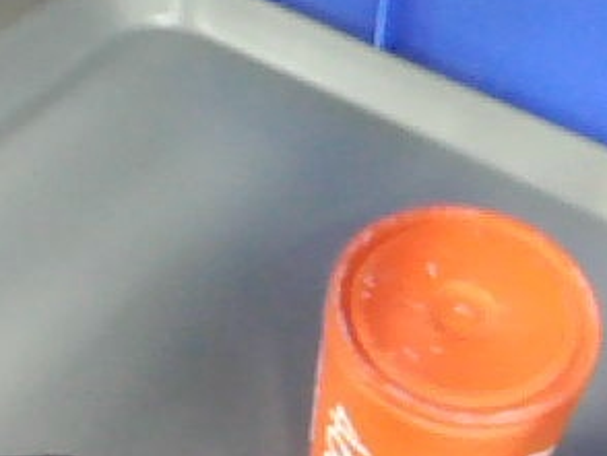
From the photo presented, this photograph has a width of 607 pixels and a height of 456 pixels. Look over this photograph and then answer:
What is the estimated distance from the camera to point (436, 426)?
15.6cm

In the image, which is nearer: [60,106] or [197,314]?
[197,314]

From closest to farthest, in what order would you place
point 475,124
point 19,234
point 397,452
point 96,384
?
point 397,452, point 96,384, point 19,234, point 475,124

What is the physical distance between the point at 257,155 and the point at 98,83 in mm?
57

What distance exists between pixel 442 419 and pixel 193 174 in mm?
153

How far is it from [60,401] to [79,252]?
45 millimetres

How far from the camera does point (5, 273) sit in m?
0.266

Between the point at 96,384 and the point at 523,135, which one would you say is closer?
the point at 96,384

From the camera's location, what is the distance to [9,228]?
0.904 ft

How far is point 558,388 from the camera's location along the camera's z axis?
0.514 ft

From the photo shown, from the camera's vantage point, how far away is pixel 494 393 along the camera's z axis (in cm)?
15.6

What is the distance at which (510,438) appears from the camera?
15.7 cm

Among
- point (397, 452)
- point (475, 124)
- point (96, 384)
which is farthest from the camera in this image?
point (475, 124)

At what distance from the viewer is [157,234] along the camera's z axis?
0.276 meters

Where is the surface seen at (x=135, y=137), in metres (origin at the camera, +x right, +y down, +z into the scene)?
(-0.049, -0.026, 0.300)

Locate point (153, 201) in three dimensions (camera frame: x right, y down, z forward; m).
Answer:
(-0.041, -0.007, 0.284)

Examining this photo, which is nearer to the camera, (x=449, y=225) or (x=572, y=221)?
(x=449, y=225)

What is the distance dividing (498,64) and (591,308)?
14.1cm

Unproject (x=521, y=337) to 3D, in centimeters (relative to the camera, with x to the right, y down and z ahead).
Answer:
(3.5, 1.8, 16.2)

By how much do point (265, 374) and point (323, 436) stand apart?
0.206 ft

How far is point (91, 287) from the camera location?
0.264m

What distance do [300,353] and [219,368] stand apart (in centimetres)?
2.0

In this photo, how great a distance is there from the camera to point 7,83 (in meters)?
0.303
